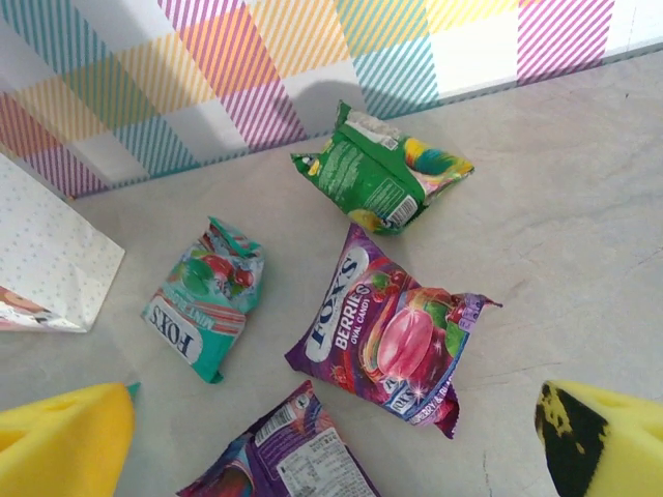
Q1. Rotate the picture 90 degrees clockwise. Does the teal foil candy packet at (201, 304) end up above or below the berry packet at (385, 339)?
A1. above

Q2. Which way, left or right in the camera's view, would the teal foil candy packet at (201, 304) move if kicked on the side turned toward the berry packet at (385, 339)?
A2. left

